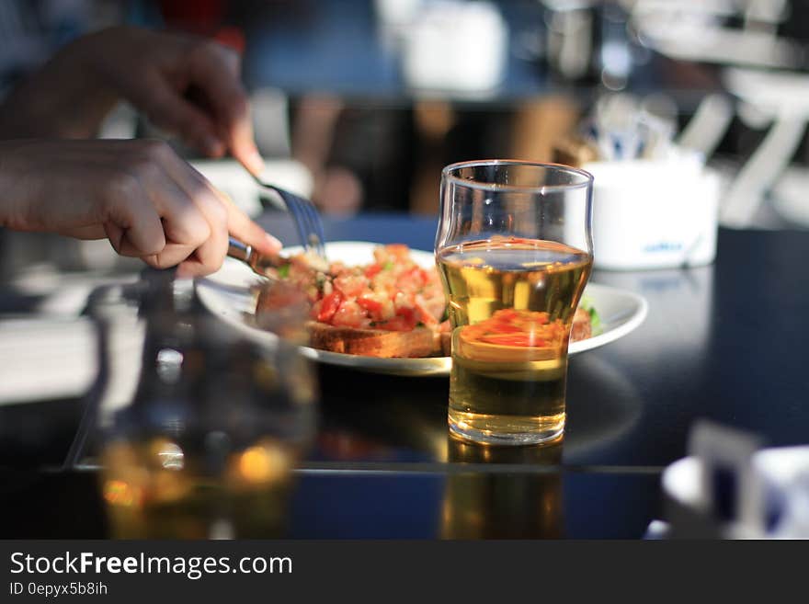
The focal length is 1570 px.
Operator: Say which is more distant from the camera: point column 199, row 370 or the silver fork.
Robot: The silver fork.
Operator: How far off is the glass of beer located at column 510, row 292 from whoever took this picture? In centimeters, please.
Robot: Roughly 75.4 centimetres.
Operator: Measure the glass of beer located at column 510, row 292 to point column 199, row 370, straight line. In centimeters, please.
Robot: Roughly 20.8 centimetres.
Operator: What is the distance between the camera and the white plate? In centimeters, please.
Robot: Roughly 92.9 centimetres.
